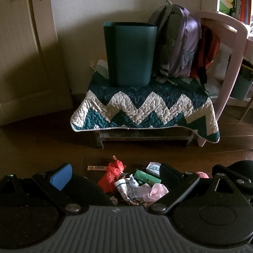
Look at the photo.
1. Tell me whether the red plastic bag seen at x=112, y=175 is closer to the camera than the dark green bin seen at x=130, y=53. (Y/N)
N
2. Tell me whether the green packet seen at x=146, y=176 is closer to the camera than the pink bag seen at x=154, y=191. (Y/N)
N
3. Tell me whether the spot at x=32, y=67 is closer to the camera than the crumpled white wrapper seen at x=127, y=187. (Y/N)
N
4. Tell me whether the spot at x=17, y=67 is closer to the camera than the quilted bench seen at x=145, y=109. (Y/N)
N
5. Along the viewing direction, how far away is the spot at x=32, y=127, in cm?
From the viewpoint of this photo, the spot at x=32, y=127 is 97.8cm away.
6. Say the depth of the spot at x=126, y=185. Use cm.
The spot at x=126, y=185 lies at roughly 66.2cm from the camera.
